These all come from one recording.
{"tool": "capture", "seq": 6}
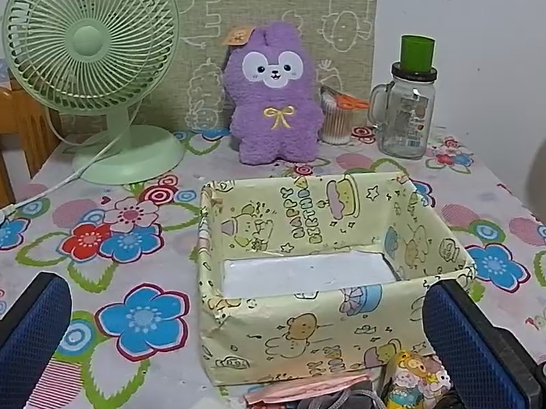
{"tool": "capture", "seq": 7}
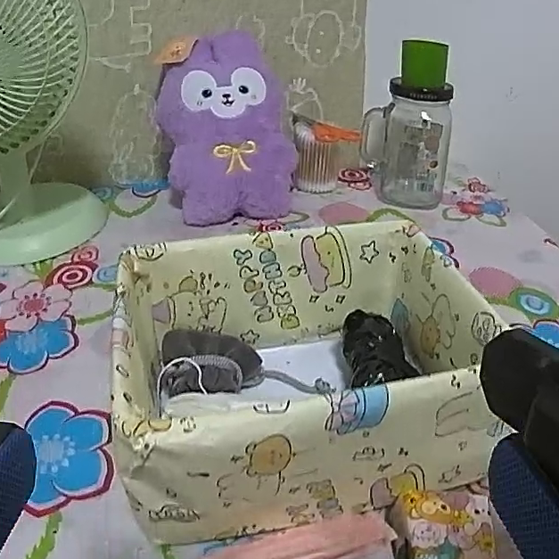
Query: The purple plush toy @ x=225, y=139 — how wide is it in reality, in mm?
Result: 133 mm.
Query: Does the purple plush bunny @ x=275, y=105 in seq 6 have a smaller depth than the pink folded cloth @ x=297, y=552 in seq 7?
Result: Nope.
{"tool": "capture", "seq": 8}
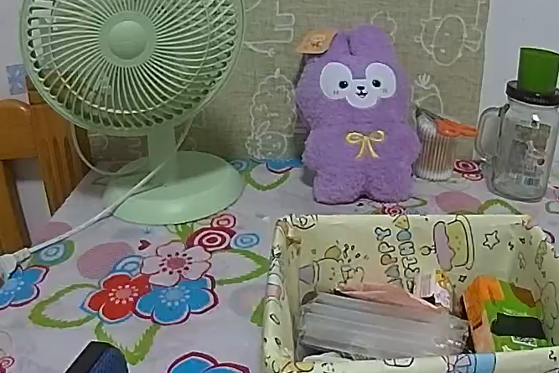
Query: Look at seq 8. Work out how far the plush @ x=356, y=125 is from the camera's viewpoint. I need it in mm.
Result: 579 mm.
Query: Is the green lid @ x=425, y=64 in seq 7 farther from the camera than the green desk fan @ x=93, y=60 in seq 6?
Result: Yep.
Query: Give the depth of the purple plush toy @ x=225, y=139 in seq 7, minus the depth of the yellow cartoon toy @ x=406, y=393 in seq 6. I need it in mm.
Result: 307 mm.
